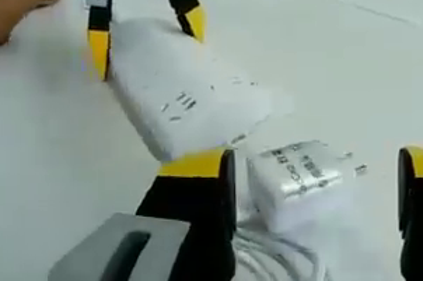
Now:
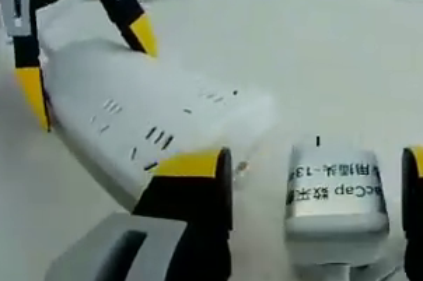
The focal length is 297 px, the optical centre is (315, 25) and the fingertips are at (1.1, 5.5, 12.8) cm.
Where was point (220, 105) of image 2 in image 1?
[237, 87]
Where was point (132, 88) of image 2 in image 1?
[177, 63]
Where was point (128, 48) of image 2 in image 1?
[181, 31]
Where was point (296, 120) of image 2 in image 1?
[305, 118]
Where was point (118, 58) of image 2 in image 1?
[171, 37]
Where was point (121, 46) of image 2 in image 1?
[175, 28]
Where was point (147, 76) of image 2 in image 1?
[191, 55]
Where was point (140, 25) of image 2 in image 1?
[195, 15]
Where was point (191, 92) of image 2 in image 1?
[221, 75]
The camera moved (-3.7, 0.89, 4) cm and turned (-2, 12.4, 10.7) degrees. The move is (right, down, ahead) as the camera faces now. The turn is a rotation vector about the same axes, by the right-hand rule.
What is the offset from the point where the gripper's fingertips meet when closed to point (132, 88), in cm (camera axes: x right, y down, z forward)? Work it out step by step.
Same point in image 1: (177, 63)
Lens distortion: too large to triangulate
Estimated depth ≈ 15.0 cm
Right of the camera ≈ -10.9 cm
Down from the camera ≈ 3.8 cm
From the fingertips = (right, down, depth) - fingertips = (-10.9, 3.8, 15.0) - (1.1, 5.5, 12.8) = (-12.0, -1.7, 2.2) cm
Between the fingers? no
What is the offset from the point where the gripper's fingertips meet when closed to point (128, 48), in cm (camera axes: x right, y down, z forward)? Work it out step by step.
Same point in image 1: (181, 31)
Lens distortion: too large to triangulate
Estimated depth ≈ 20.9 cm
Right of the camera ≈ -15.4 cm
Down from the camera ≈ 1.9 cm
From the fingertips = (right, down, depth) - fingertips = (-15.4, 1.9, 20.9) - (1.1, 5.5, 12.8) = (-16.5, -3.6, 8.1) cm
Between the fingers? no
